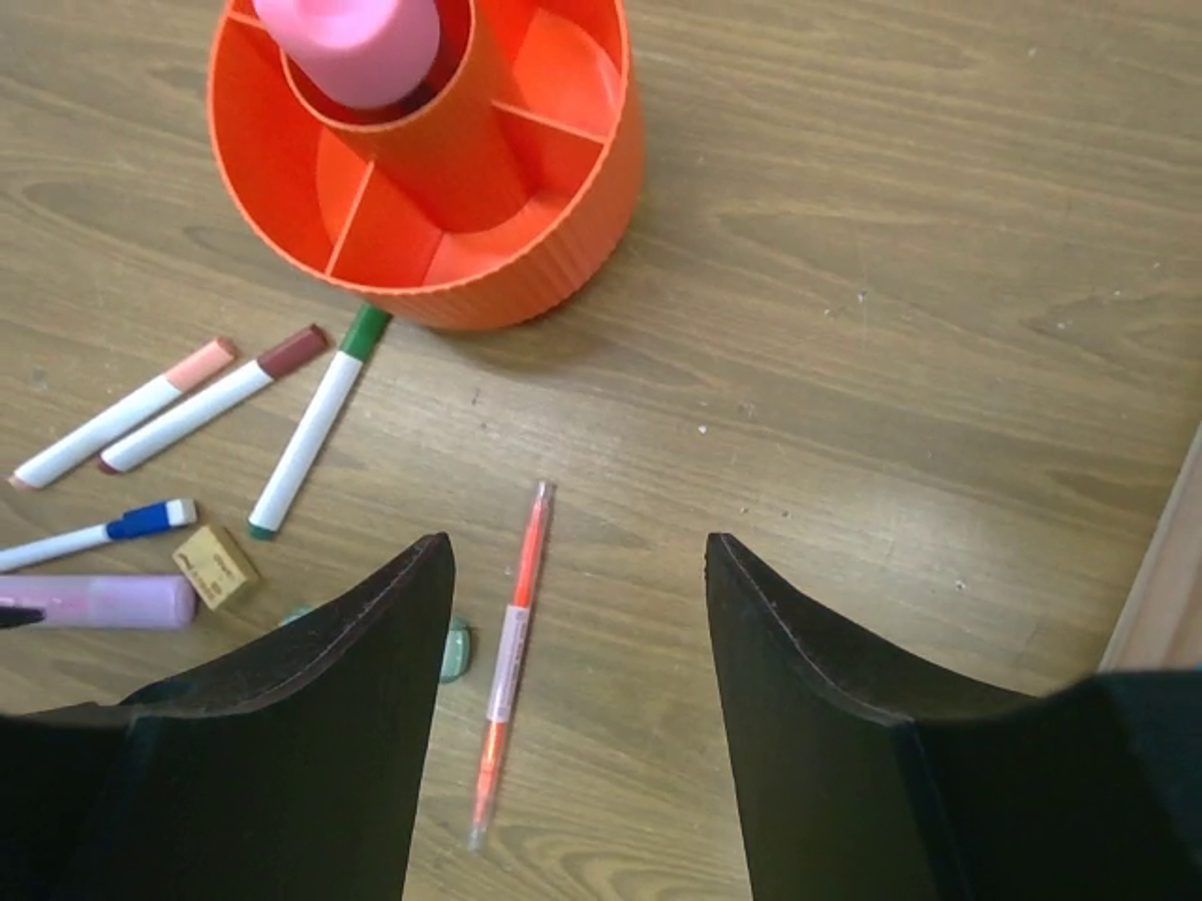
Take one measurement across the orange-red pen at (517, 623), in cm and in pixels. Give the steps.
Actual size ≈ 15.9 cm
Edges: (475, 849), (544, 480)
Size in pixels = √((544 - 475)² + (849 - 480)²) = 375 px
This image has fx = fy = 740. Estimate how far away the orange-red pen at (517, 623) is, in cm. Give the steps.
Distance from the camera = focal length × actual size / size in pixels = 740 × 15.9 / 375 = 31.4 cm
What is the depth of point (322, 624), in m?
0.097
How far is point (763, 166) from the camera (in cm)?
32.4
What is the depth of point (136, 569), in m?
0.344
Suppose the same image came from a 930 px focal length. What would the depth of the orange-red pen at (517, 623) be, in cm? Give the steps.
Distance from the camera = focal length × actual size / size in pixels = 930 × 15.9 / 375 = 39.4 cm
